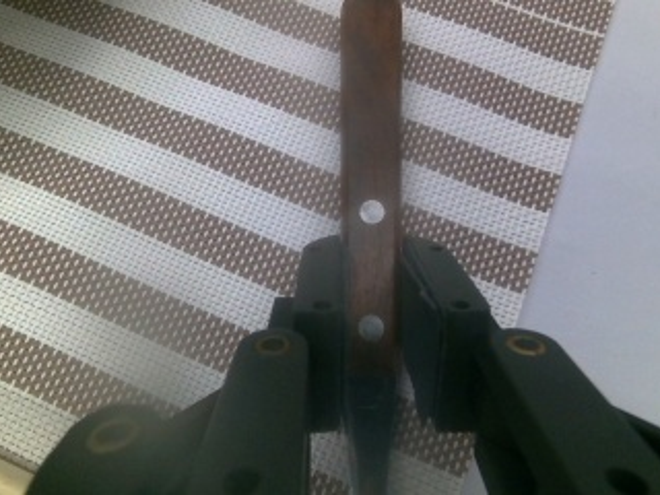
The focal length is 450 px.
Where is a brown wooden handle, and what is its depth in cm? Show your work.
Location: (378, 83)
Edge pixels: (343, 187), (399, 187)
Apparent size = 399 - 343 = 56 px
Physical size ~ 1.1 cm
Distance = focal length * physical size / apparent size = 450 * 1.1 / 56 = 8.8 cm
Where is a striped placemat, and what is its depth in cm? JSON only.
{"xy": [118, 124], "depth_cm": 11.9}
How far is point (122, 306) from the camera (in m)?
0.11
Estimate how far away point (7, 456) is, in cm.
10.2
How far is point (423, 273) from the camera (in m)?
0.08
